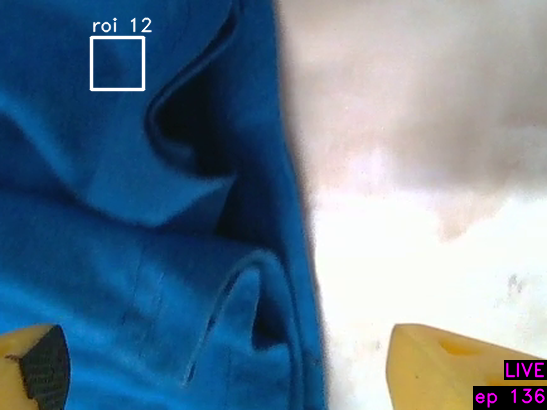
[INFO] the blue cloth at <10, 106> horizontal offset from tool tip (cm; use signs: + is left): +5.5
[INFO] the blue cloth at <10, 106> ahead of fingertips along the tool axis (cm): 5.0
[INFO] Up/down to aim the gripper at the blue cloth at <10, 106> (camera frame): up
